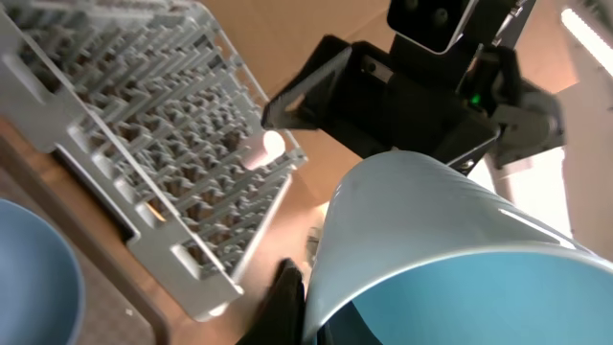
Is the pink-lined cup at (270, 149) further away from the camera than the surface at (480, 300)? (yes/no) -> yes
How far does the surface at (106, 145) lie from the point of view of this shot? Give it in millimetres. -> About 368 mm.
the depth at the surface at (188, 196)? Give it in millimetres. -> That's 523 mm.
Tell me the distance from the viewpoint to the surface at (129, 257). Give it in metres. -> Roughly 0.417 m.
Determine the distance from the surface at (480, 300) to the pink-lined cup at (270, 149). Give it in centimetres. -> I'd say 56.7 cm.
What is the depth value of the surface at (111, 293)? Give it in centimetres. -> It's roughly 37.7 cm from the lens.
